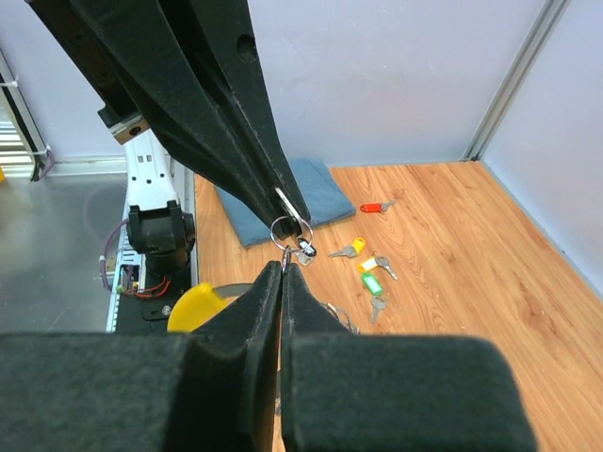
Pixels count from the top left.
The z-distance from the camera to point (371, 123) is 0.855 metres.
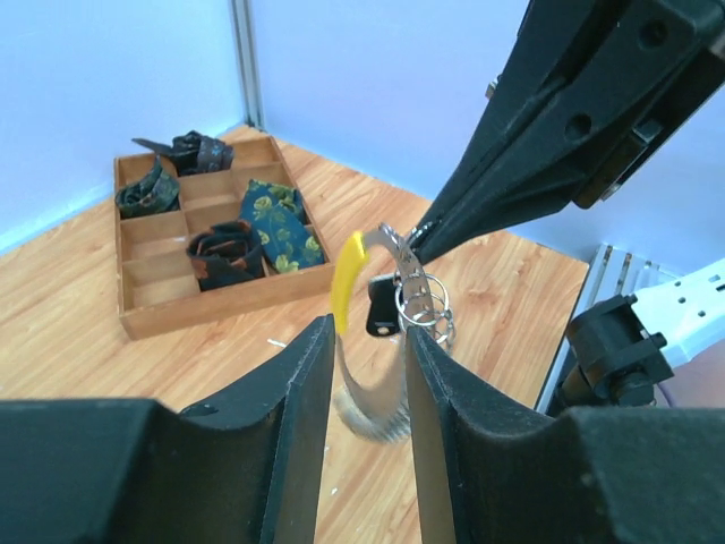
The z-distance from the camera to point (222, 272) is 0.526 metres.
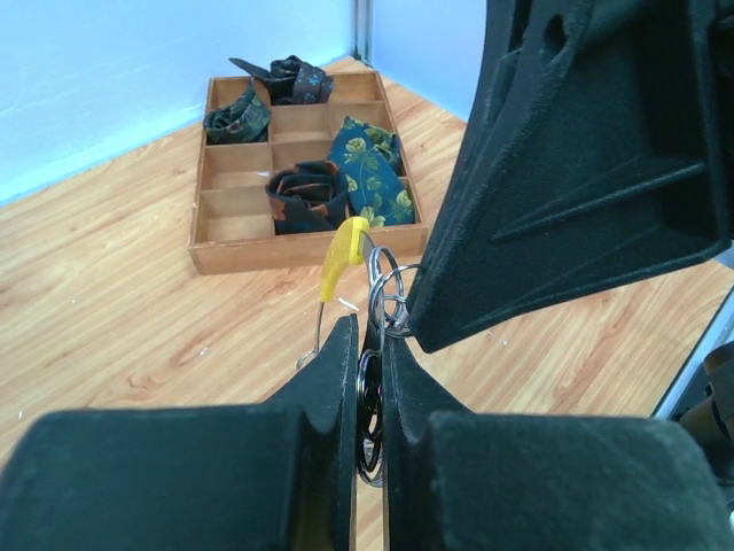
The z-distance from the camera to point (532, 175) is 0.103 metres.
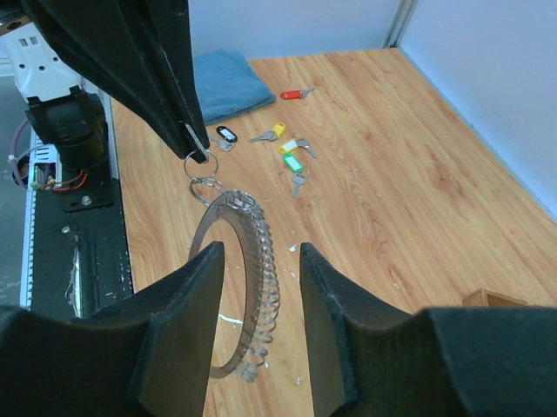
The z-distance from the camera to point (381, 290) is 0.484 metres.
